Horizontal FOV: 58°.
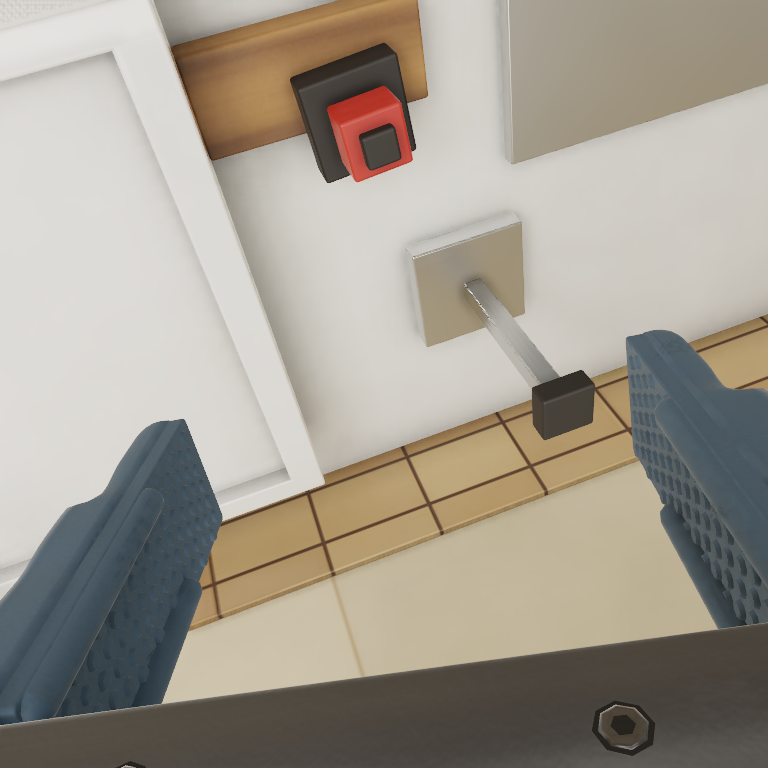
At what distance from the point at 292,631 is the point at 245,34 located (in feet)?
1.422

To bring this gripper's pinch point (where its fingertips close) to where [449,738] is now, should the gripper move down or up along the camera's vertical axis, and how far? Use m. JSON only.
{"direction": "down", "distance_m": 0.019}

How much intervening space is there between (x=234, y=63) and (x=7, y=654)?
0.361m

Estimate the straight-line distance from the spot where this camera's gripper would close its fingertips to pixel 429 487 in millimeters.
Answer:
492

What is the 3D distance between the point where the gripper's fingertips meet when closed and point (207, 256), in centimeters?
28.6

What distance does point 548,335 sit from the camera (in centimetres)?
64.0

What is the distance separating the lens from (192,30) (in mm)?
389

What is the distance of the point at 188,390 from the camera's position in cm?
48.1

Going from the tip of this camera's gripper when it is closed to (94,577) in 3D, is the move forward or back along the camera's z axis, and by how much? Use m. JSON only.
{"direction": "back", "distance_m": 0.046}

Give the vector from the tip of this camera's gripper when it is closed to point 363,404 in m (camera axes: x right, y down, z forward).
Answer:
(-0.024, 0.008, 0.469)

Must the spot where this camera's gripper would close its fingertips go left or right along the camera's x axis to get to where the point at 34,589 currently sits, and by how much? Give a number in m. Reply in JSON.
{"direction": "left", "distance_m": 0.059}

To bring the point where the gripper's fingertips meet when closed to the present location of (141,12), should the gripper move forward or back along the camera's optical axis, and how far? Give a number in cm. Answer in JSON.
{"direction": "forward", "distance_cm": 16.2}

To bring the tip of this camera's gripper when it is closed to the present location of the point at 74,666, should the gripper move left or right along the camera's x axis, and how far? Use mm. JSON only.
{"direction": "left", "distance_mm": 48}

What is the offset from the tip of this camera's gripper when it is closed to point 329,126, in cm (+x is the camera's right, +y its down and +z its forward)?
(-3.7, -15.9, 24.6)

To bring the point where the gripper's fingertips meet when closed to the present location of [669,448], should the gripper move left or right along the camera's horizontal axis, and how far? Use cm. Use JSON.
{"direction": "right", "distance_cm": 4.5}

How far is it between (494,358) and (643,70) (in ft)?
0.858

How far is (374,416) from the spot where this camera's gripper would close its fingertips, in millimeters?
485

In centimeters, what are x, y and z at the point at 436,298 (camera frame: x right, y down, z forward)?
(4.1, -6.7, 54.5)

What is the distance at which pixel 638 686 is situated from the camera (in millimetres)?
58

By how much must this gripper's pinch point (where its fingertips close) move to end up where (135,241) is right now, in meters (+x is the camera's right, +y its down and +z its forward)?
(-0.149, -0.093, 0.247)
